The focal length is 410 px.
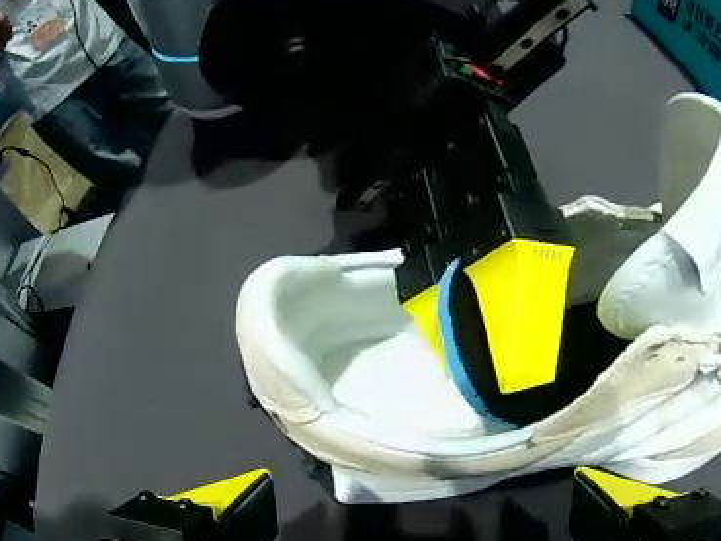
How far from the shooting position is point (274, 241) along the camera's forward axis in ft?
0.93

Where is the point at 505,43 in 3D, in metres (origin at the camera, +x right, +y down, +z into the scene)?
(0.040, -0.070, 0.106)

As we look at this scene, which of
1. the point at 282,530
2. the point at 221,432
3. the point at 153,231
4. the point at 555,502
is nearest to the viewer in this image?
the point at 555,502

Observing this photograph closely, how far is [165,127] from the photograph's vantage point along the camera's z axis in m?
0.43

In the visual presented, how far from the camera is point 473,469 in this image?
10.7 centimetres

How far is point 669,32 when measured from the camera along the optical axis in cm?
35.3

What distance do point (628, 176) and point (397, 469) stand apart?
0.891ft

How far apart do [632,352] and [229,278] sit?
24.6 cm

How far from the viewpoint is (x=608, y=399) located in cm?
9.0

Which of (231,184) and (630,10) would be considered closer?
(231,184)

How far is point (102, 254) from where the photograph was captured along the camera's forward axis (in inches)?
12.95

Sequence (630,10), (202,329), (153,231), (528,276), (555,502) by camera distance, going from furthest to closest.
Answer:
(630,10), (153,231), (202,329), (555,502), (528,276)

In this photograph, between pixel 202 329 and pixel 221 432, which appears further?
pixel 202 329

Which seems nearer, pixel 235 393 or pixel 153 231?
pixel 235 393

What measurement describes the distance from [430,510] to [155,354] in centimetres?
20.1

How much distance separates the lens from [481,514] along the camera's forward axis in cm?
16.1

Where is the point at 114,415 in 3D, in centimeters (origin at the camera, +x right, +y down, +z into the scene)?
(-17.2, 9.0, 23.5)

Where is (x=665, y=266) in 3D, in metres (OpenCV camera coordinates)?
(0.065, -0.003, 0.072)

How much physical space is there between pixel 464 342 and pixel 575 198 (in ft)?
0.63

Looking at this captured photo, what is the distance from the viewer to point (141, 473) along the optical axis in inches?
8.15

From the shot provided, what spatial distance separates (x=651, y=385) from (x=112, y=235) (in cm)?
40.9

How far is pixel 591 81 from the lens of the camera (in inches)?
13.26

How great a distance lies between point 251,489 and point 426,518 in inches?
4.38
